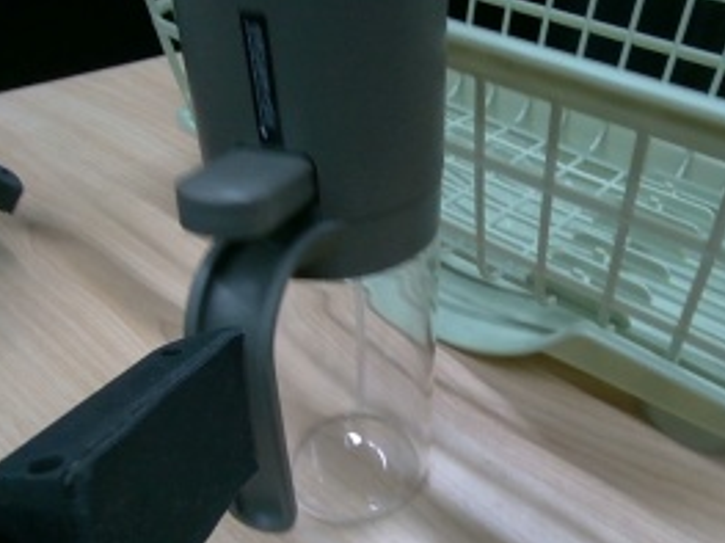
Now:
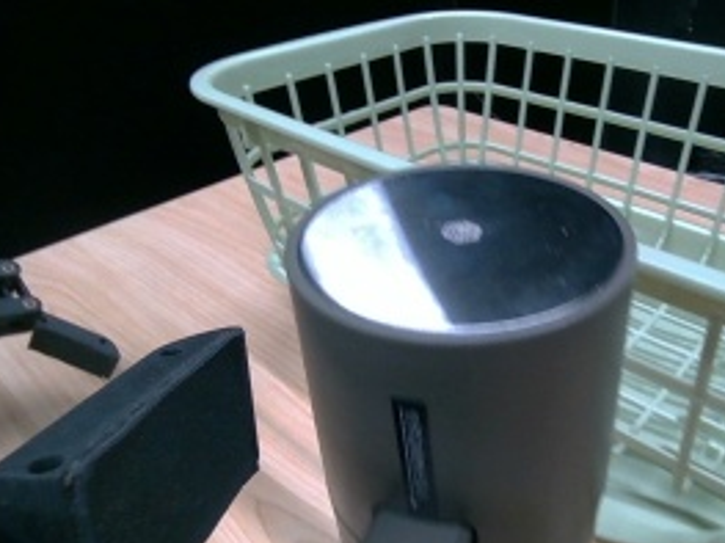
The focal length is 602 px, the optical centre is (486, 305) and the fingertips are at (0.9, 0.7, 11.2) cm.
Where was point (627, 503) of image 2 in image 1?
[502, 326]
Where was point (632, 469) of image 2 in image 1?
[511, 303]
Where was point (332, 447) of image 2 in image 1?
[195, 91]
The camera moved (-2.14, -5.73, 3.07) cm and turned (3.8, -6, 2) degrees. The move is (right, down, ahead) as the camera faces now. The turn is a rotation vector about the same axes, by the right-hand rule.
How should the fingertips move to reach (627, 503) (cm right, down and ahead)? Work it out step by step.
Same point in image 1: (502, 326)
Lens distortion: small
With the camera's turn undone = (502, 326) rotated by (-3.8, 6, -2) degrees = (567, 365)
Disparity in y = 365 - 503 = -138 px
Pixels from centre = 365 - 305 = 60 px
Depth = (focal length * move down - pixels from centre * move ahead) / disparity = (602 * (-5.73) - 60 * 3.07) / (-138) = (-3449.46 - 184.2) / (-138) = -3633.66 / (-138) = 26.3 cm
Right of the camera = (x - centre x) * depth / focal length = (627 - 486) * 26.3 / 602 = 6.2 cm
Down from the camera = (y - centre y) * depth / focal length = (503 - 305) * 26.3 / 602 = 8.7 cm
From the fingertips = (right, down, depth) - fingertips = (6.2, 8.7, 26.3) - (0.9, 0.7, 11.2) = (5.3, 8.0, 15.1) cm
Would the fingertips close on that exact spot? no
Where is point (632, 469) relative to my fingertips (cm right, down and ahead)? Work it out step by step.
Same point in image 1: (511, 303)
Lens distortion: small
With the camera's turn undone = (511, 303) rotated by (-3.8, 6, -2) degrees = (575, 341)
Disparity in y = 341 - 469 = -128 px
Pixels from centre = 341 - 305 = 36 px
Depth = (focal length * move down - pixels from centre * move ahead) / disparity = (602 * (-5.73) - 36 * 3.07) / (-128) = (-3449.46 - 110.52) / (-128) = -3559.98 / (-128) = 27.8 cm
Right of the camera = (x - centre x) * depth / focal length = (632 - 486) * 27.8 / 602 = 6.7 cm
Down from the camera = (y - centre y) * depth / focal length = (469 - 305) * 27.8 / 602 = 7.6 cm
From the fingertips = (right, down, depth) - fingertips = (6.7, 7.6, 27.8) - (0.9, 0.7, 11.2) = (5.8, 6.9, 16.6) cm
Would the fingertips close on that exact spot? no
